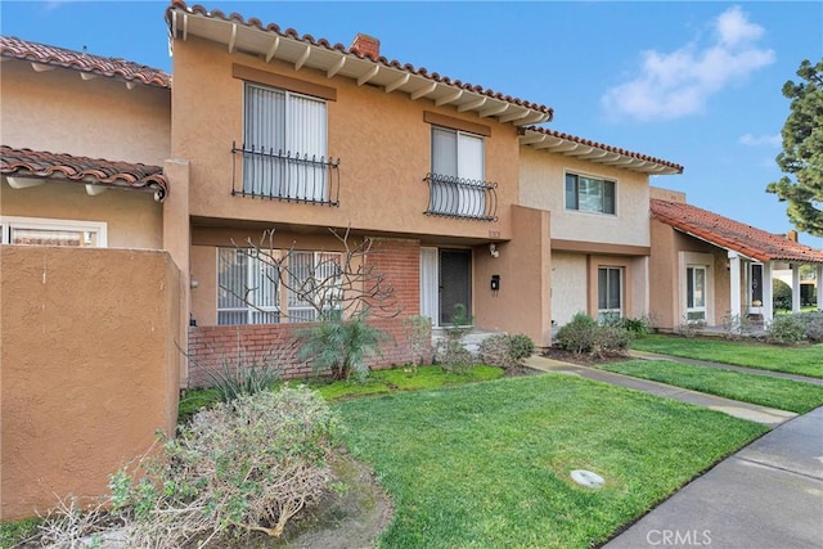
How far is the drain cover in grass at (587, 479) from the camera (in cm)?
466.0
